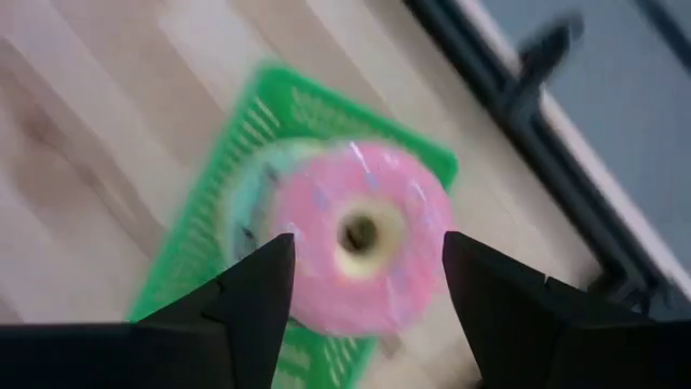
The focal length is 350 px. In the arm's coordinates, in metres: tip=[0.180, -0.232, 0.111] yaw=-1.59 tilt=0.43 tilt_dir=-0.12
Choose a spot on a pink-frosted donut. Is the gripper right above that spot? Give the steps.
Pink-frosted donut: pixel (362, 233)
Where the gripper would land: (365, 243)
Gap right in the picture ≈ -0.001 m
Gap up in the picture ≈ 0.004 m
Picture right, in the arm's axes = (cos(yaw), sin(yaw)) = (cos(-1.59), sin(-1.59)) = (-0.019, -1.000)
Picture up, in the arm's axes = (-sin(yaw), cos(yaw)) = (1.000, -0.019)
Move = gap right × picture right + gap up × picture up = -0.001 × (-0.019, -1.000) + 0.004 × (1.000, -0.019) = (0.004, 0.001) m
New position = tip + move = (0.180, -0.232) + (0.004, 0.001) = (0.184, -0.231) m
Length of the move = √(0.004² + 0.001²) = 0.004 m
Lined up (within 0.02 m)? 0.004 < 0.02, so yes
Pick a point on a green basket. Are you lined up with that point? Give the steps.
Green basket: pixel (216, 205)
Where the gripper would land: (365, 243)
Gap right in the picture ≈ -0.068 m
Gap up in the picture ≈ 0.016 m
Picture right, in the arm's axes = (cos(yaw), sin(yaw)) = (cos(-1.59), sin(-1.59)) = (-0.019, -1.000)
Picture up, in the arm's axes = (-sin(yaw), cos(yaw)) = (1.000, -0.019)
Move = gap right × picture right + gap up × picture up = -0.068 × (-0.019, -1.000) + 0.016 × (1.000, -0.019) = (0.017, 0.068) m
New position = tip + move = (0.180, -0.232) + (0.017, 0.068) = (0.197, -0.164) m
Length of the move = √(0.017² + 0.068²) = 0.070 m
Lined up (within 0.02 m)? 0.070 ≥ 0.02, so no
